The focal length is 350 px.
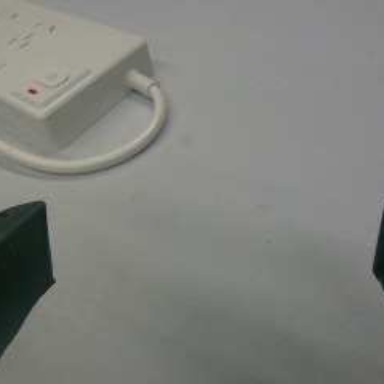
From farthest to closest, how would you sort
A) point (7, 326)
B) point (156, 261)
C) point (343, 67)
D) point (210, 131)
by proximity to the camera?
point (343, 67) → point (210, 131) → point (156, 261) → point (7, 326)

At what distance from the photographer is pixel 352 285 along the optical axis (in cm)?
13.0

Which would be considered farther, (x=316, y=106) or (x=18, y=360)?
(x=316, y=106)

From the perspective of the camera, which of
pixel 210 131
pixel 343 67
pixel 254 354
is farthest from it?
pixel 343 67

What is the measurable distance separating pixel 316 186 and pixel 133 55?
0.128 m

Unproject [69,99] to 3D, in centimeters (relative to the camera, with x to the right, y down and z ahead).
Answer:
(-6.4, -4.8, 18.0)

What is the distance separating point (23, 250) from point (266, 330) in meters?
0.087

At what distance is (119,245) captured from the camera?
14.9cm

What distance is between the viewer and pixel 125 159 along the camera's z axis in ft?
0.583

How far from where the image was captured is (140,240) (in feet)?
0.490

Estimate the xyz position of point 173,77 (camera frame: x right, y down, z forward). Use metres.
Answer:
(-0.012, -0.073, 0.222)

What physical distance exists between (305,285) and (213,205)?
0.051 meters

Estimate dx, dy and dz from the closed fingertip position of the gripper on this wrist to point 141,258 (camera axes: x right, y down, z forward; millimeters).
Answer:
(-25, 21, 32)

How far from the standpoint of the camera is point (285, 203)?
0.155 metres

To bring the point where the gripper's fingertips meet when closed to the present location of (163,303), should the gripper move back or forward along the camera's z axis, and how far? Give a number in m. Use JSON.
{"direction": "forward", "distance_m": 0.019}

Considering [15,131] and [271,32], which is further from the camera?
[271,32]

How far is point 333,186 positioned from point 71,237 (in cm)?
12.0

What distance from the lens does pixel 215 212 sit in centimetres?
15.6

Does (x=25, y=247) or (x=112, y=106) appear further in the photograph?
(x=112, y=106)

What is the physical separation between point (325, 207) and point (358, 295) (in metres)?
0.040

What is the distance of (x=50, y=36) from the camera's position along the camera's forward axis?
223mm

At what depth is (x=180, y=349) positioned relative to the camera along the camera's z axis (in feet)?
0.396

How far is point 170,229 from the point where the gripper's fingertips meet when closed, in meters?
0.043

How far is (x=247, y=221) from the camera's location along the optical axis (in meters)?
0.151

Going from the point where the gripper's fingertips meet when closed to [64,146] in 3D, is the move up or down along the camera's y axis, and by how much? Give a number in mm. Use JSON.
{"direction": "up", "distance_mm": 32}

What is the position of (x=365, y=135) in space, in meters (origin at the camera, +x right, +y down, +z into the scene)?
(0.087, -0.028, 0.177)

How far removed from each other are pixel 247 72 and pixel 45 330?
0.587 feet
